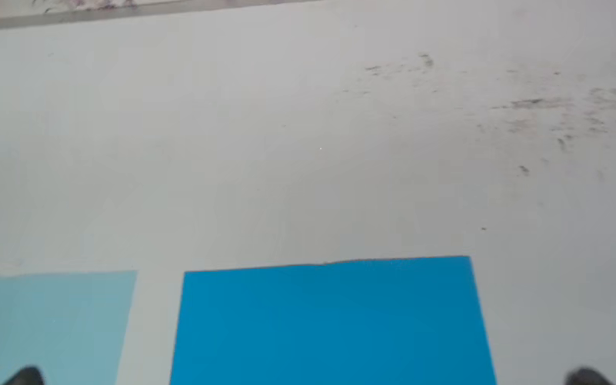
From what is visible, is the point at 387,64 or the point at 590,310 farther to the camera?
the point at 387,64

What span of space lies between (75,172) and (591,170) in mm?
430

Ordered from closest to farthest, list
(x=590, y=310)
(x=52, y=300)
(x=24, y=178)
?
(x=590, y=310) < (x=52, y=300) < (x=24, y=178)

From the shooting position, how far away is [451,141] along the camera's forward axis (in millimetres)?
438

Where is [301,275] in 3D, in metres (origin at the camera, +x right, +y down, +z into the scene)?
(-0.005, 0.053, 0.394)

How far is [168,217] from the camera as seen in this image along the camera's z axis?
42.8 cm

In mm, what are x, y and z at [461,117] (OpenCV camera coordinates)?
(132, -63, 449)

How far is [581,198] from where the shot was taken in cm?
40.1

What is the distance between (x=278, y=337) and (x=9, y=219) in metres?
0.253

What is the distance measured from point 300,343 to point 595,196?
0.242 meters

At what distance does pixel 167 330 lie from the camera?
383 mm

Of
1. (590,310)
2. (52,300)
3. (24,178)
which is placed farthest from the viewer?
(24,178)

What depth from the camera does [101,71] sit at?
0.520m

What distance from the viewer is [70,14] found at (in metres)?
0.588

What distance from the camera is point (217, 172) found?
44.4cm

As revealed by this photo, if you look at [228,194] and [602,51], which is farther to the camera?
[602,51]

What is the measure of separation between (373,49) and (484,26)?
11.4cm

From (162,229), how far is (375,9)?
300mm

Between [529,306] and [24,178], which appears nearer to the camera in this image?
[529,306]

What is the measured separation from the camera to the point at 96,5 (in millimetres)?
609

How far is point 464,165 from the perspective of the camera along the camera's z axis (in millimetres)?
424

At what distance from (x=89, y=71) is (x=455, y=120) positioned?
1.205 feet

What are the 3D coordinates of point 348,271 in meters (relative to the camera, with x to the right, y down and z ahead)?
(0.029, 0.050, 0.391)
